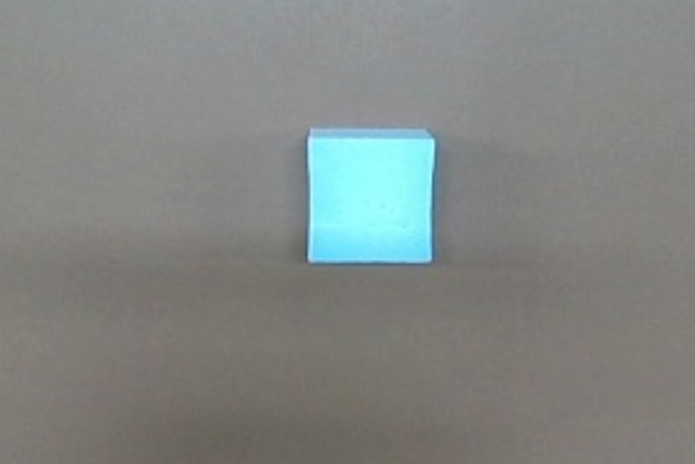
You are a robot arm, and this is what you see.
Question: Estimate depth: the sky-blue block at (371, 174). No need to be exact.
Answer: 0.47 meters

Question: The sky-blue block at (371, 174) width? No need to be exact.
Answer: 0.06 meters

